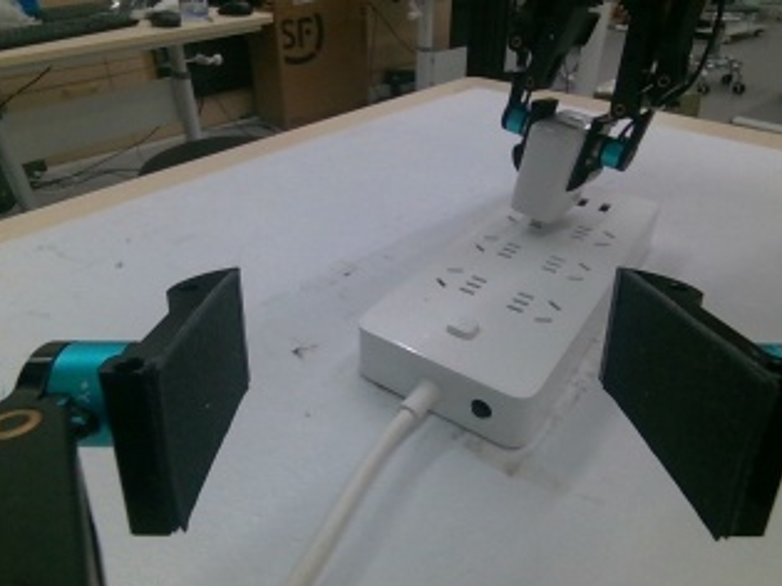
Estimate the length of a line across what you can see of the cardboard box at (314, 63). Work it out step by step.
True size ≈ 58.2 cm
Endpoints: (254, 63), (366, 63)
Apparent size = 366 - 254 = 112 px
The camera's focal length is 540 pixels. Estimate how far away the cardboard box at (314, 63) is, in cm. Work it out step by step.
Distance = focal length * true size / apparent size = 540 * 58.2 / 112 = 280.6 cm
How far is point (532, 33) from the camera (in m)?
0.285
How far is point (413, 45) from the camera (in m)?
2.924
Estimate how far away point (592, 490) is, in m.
0.208
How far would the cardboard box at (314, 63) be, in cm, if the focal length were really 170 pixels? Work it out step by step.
Distance = focal length * true size / apparent size = 170 * 58.2 / 112 = 88.3 cm
